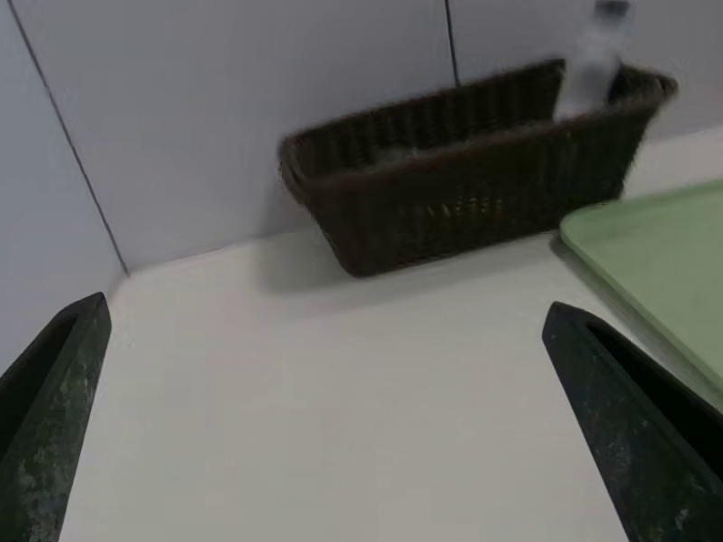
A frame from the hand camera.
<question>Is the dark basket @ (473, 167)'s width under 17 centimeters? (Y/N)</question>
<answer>N</answer>
